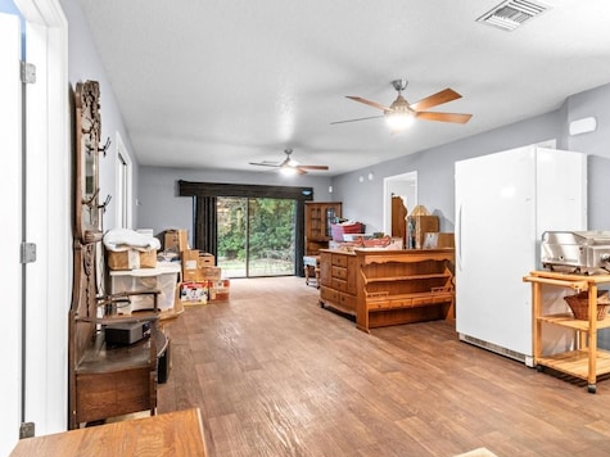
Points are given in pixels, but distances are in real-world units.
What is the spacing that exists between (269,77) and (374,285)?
8.32 feet

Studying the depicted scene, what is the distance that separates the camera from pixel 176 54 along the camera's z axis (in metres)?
3.25

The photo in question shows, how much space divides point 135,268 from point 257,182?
598 cm

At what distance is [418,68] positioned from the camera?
3.33m

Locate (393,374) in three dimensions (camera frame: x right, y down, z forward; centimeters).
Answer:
(73, 119, 313)

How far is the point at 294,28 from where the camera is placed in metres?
2.75

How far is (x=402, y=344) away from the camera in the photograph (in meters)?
3.94

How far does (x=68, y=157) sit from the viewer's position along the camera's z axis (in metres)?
2.03

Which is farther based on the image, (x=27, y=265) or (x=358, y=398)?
(x=358, y=398)

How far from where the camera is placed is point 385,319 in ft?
15.5

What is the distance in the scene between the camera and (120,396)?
1.97 metres

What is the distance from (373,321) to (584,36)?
3.38m

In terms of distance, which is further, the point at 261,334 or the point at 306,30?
the point at 261,334

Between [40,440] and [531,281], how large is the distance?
329 centimetres

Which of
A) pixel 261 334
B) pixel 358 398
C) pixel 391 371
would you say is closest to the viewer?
pixel 358 398

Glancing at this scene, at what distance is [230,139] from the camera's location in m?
6.11

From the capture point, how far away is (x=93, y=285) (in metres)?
2.51

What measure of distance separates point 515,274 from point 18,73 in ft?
11.9

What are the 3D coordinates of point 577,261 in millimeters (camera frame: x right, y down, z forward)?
(2144, 257, 2929)

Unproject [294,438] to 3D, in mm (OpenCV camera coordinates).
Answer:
(-53, 1193, 2211)

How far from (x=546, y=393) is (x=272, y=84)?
3.46 metres

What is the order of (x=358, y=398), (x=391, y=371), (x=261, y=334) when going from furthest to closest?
(x=261, y=334)
(x=391, y=371)
(x=358, y=398)

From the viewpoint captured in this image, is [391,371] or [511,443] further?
[391,371]
